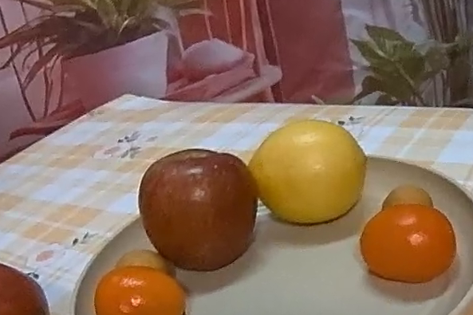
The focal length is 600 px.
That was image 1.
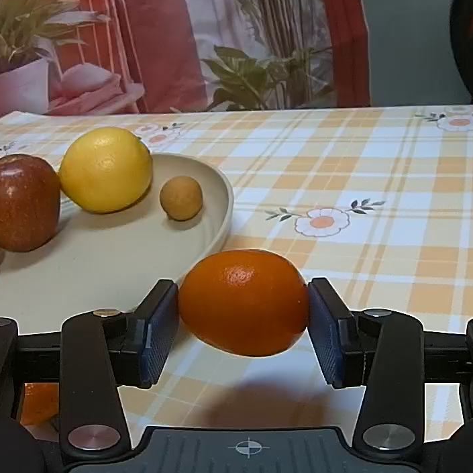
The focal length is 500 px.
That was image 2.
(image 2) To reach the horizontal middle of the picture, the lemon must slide right.
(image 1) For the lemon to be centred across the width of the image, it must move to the left.
